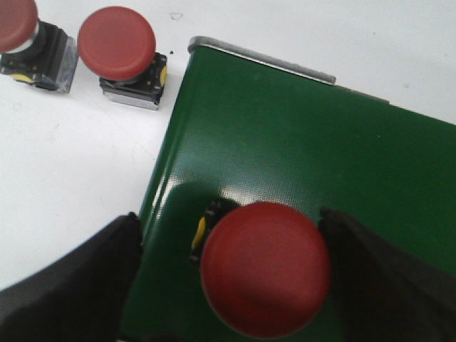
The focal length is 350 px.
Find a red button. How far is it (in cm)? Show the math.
Location: (265, 260)
Edge pixels: (201, 270), (329, 270)
Apparent size = 329 - 201 = 128 px
Real size: about 3.7 cm
Distance from the camera = focal length * real size / apparent size = 350 * 3.7 / 128 = 10.1 cm
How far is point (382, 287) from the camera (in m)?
0.082
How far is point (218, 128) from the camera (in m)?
0.181
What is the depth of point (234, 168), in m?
0.179
